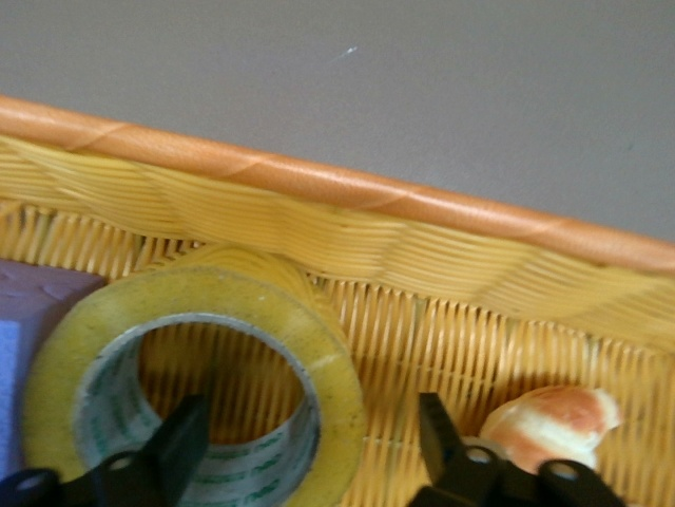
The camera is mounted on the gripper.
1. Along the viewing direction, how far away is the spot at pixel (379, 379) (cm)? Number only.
19.1
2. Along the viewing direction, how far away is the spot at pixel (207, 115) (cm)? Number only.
18.3
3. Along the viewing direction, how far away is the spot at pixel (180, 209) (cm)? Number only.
15.2
